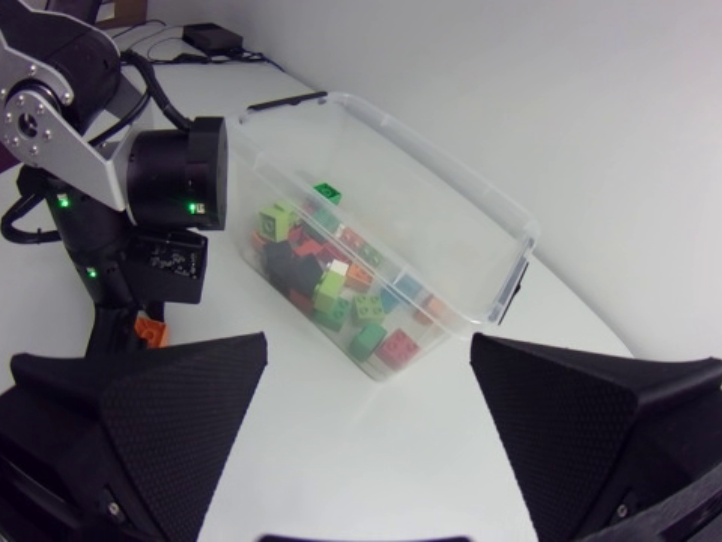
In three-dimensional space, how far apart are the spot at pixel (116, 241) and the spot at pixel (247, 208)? Approx. 17.2 cm.
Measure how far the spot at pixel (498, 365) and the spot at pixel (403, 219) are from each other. Approx. 33.8 cm.
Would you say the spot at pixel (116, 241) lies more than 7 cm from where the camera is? Yes.
